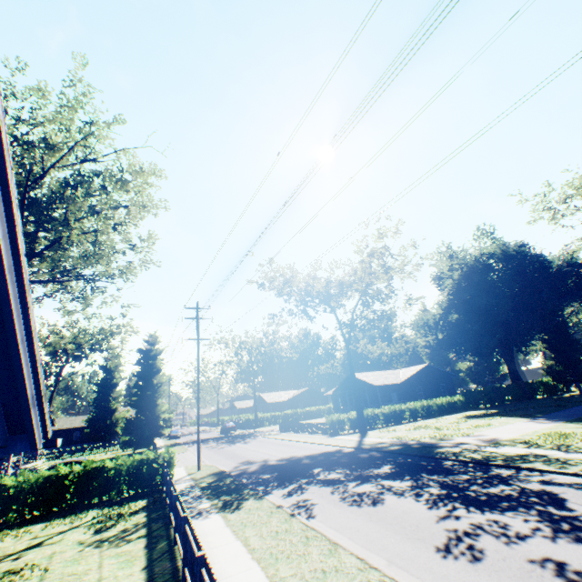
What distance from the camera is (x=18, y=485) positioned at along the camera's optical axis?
13945mm

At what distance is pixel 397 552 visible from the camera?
6691 millimetres

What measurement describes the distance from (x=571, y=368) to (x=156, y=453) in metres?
53.0

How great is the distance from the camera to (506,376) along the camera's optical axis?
66.6m

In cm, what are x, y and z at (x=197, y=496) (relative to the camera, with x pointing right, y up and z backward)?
(-422, -929, -1318)

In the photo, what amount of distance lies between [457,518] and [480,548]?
1677mm

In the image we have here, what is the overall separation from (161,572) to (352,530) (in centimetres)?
498

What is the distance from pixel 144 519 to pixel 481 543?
11.4 meters

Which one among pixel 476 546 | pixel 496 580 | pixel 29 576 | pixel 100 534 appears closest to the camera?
pixel 496 580

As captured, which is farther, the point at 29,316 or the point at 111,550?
the point at 111,550

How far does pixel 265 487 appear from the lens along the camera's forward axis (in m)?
13.5

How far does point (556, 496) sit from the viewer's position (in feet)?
28.1

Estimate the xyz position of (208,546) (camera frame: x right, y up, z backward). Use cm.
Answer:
(-225, -700, -795)

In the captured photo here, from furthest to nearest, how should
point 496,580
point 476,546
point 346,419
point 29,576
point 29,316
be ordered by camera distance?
point 346,419, point 29,576, point 476,546, point 496,580, point 29,316

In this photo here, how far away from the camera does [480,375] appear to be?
6838 cm

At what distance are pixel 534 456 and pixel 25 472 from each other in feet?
77.2

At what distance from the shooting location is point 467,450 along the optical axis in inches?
596

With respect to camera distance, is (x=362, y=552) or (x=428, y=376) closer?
(x=362, y=552)

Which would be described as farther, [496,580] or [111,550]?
[111,550]

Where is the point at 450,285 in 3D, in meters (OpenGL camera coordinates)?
(22.38, 0.70, -40.81)

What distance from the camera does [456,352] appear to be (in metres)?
45.5

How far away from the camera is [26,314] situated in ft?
12.6

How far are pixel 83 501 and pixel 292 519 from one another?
12.1m
